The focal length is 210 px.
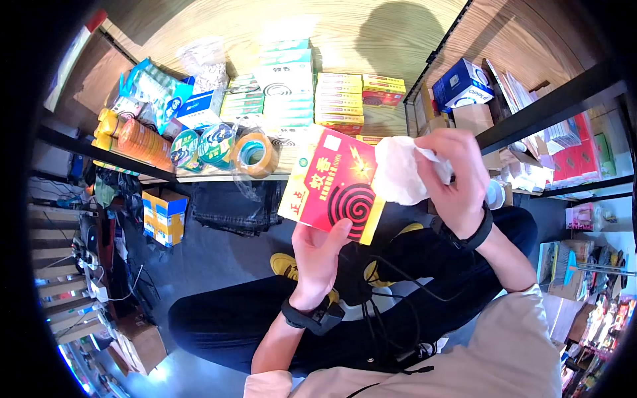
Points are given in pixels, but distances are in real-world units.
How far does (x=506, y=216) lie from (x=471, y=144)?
0.852 ft

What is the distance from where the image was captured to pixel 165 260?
2.298ft

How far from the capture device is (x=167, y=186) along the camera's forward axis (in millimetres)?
693

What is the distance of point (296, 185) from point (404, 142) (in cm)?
14.5

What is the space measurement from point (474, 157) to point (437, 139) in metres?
0.041

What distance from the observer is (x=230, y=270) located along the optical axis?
2.365 ft

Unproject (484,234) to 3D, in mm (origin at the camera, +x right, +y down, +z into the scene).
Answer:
(203, 37, 233)

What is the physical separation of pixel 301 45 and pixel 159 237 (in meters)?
0.910

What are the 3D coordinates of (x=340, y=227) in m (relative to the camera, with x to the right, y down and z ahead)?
(0.001, 0.026, 0.265)

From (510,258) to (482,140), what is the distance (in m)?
0.201

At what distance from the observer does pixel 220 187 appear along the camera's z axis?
0.712 metres

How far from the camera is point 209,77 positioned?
396 mm

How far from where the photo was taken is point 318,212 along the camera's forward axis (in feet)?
0.886

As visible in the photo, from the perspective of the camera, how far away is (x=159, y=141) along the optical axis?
0.502m

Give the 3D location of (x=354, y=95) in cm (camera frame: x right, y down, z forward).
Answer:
(4.3, -32.0, 51.7)

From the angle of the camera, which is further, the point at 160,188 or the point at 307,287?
the point at 160,188

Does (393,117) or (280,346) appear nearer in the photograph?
(280,346)

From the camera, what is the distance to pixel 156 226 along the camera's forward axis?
0.617 m

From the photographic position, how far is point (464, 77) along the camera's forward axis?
1.294 feet

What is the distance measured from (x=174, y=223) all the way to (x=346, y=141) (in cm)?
80.1
